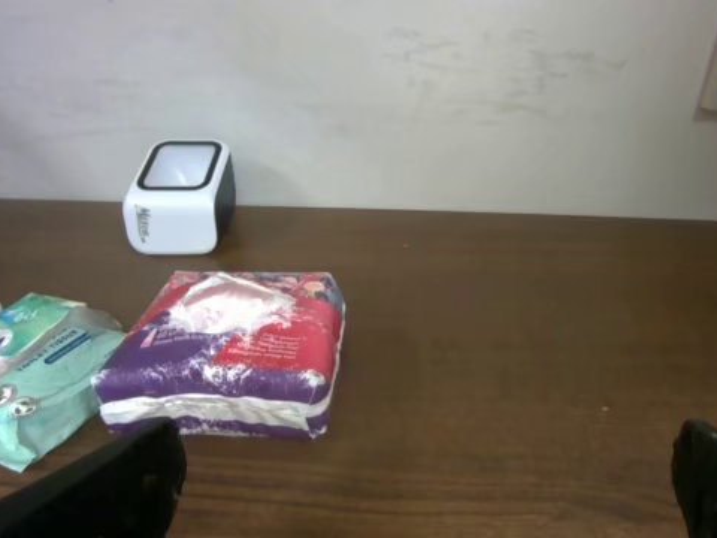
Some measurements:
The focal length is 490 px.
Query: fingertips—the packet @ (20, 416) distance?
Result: 28.5 cm
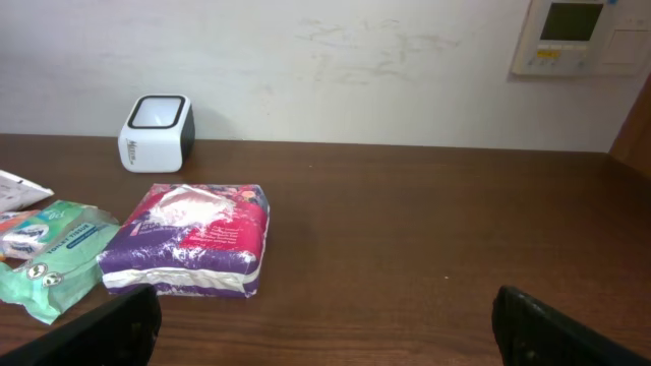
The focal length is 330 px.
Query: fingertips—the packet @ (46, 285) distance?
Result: 28.4 cm
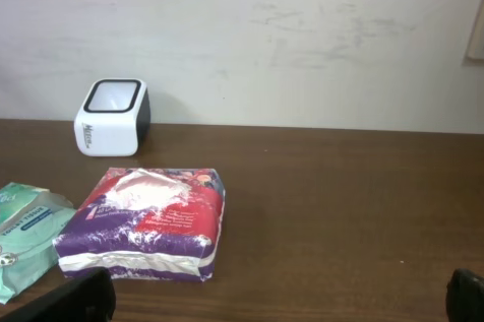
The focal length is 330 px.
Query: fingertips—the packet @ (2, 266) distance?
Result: 28.4 cm
